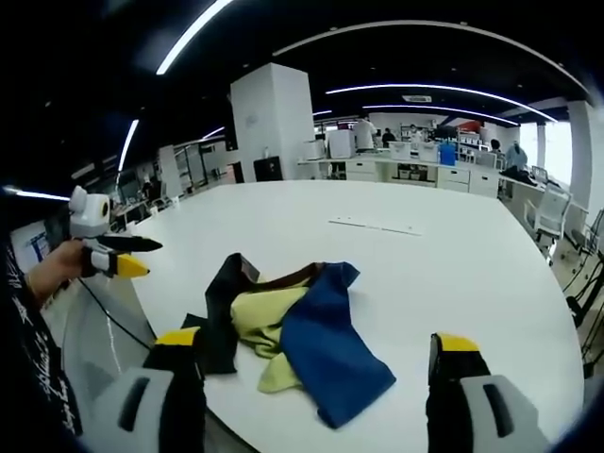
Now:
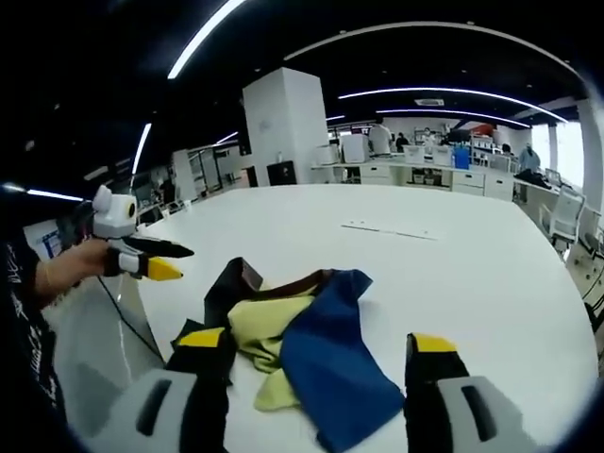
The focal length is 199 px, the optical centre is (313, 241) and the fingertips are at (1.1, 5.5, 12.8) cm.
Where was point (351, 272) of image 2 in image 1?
[341, 265]
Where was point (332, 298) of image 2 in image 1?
[324, 289]
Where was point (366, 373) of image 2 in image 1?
[358, 355]
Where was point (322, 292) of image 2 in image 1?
[315, 283]
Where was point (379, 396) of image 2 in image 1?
[371, 376]
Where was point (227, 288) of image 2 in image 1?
[227, 282]
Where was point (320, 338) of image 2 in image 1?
[315, 324]
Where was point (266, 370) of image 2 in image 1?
[267, 356]
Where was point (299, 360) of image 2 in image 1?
[298, 345]
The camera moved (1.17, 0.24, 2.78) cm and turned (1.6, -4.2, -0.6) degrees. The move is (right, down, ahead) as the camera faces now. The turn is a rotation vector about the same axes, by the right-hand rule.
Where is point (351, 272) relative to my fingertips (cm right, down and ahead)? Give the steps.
Same point in image 1: (341, 265)
Lens distortion: small
Without the rotation = (341, 265) rotated by (-1.6, 4.2, 0.6) degrees = (356, 271)
Disparity in x = 356 - 351 = 5 px, too small to triangulate
Estimated depth: about 25.6 cm
Right of the camera: about 5.1 cm
Down from the camera: about 4.0 cm
Offset = (right, down, depth) - fingertips = (5.1, 4.0, 25.6) - (1.1, 5.5, 12.8) = (4.0, -1.5, 12.8) cm
Between the fingers? no
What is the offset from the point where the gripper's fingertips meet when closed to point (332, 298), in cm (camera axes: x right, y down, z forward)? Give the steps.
Same point in image 1: (324, 289)
Lens distortion: small
Without the rotation = (324, 289) rotated by (-1.6, 4.2, 0.6) degrees = (338, 295)
Disparity in x = 338 - 332 = 6 px, too small to triangulate
Estimated depth: about 25.1 cm
Right of the camera: about 2.6 cm
Down from the camera: about 7.4 cm
Offset = (right, down, depth) - fingertips = (2.6, 7.4, 25.1) - (1.1, 5.5, 12.8) = (1.5, 1.9, 12.3) cm
Between the fingers? no
